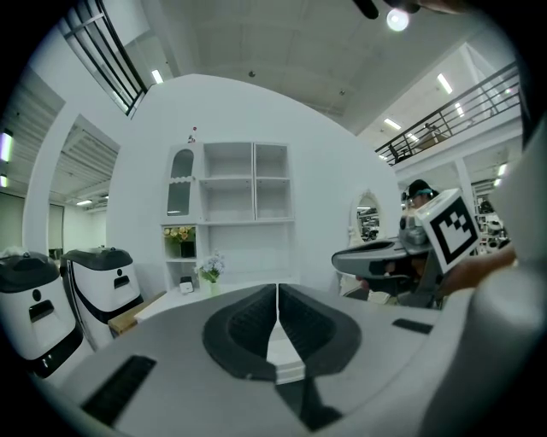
I'd like the distance from the camera to the point at 341,226.
=> 1.24 meters
How far are the point at 322,153 and the point at 302,182 from each other?
=> 0.46 meters
nearer the camera? the point at 297,143 or the point at 231,153
=> the point at 231,153
Judging from the image, how far is the point at 297,143 from the point at 341,226?
=> 0.99 meters
The point at 307,117 to the point at 231,153, how far?
=> 1.07 meters
